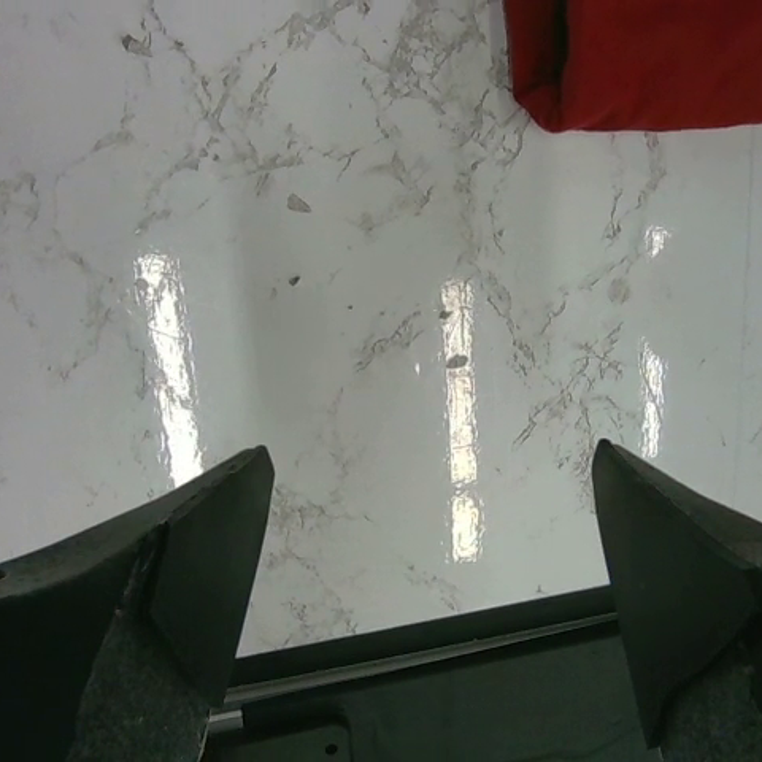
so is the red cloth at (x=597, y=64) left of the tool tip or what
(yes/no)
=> no
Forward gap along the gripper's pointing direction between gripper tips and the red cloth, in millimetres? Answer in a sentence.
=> Looking down the gripper's axis, the fingertips are behind the red cloth by 198 mm.
